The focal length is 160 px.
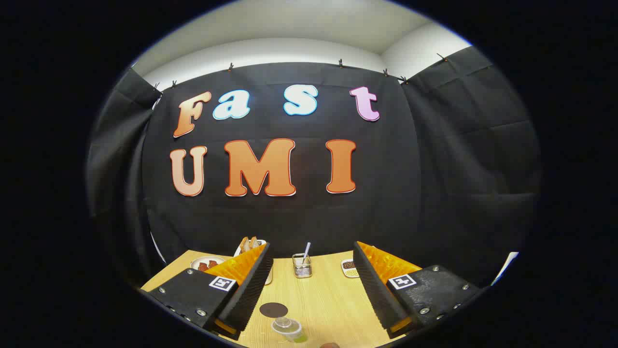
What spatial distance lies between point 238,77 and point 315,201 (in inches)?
36.94

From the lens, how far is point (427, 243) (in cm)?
69.6

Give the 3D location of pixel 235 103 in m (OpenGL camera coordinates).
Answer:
(-0.414, 0.471, -0.676)

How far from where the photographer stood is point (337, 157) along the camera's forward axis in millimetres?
717

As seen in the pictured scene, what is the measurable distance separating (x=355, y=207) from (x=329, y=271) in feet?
1.18

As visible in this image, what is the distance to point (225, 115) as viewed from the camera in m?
0.67

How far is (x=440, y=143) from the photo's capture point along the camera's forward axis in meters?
0.64

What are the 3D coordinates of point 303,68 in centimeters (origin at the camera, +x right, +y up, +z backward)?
(-5.9, 74.5, -70.2)

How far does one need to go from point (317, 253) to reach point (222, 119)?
3.020ft

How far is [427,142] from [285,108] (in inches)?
31.65

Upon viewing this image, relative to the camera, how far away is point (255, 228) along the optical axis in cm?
68.5

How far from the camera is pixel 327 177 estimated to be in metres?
0.71

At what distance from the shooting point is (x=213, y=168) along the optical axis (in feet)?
2.20

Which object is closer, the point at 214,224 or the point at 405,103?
the point at 214,224

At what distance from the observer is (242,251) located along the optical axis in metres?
0.48
